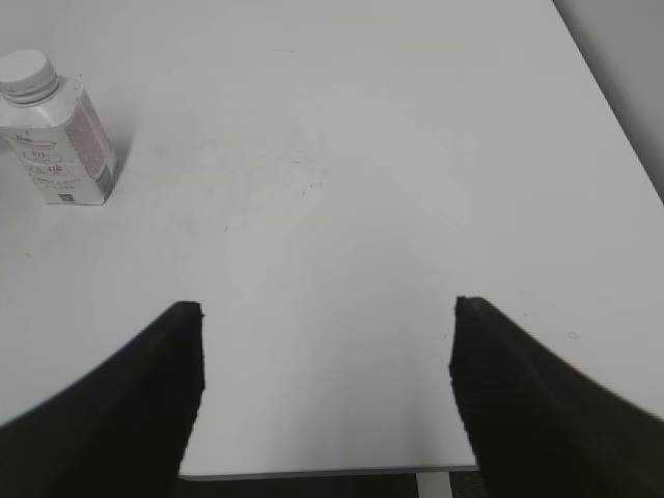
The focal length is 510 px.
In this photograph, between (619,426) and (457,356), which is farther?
(457,356)

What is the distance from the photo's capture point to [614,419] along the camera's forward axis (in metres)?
0.072

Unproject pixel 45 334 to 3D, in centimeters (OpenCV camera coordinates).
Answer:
(-20.9, 7.5, 37.1)

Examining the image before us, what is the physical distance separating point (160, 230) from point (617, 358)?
0.362m

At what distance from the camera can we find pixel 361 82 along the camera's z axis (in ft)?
1.787

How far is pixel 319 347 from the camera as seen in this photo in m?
0.365

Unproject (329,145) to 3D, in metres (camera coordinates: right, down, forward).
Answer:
(-0.005, -0.081, 0.488)

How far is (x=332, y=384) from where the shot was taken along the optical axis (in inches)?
13.72

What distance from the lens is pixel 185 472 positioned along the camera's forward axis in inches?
12.45

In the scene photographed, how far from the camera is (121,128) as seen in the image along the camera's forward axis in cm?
50.2

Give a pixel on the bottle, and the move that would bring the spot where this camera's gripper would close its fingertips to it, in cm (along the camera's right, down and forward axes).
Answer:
(61, 135), offset (-20.2, -9.6, 26.2)

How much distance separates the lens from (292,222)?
43.3 cm

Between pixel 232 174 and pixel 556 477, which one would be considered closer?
pixel 556 477

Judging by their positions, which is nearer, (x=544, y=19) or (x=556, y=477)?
(x=556, y=477)

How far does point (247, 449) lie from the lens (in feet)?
1.063

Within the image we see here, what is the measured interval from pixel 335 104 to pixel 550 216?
0.235m
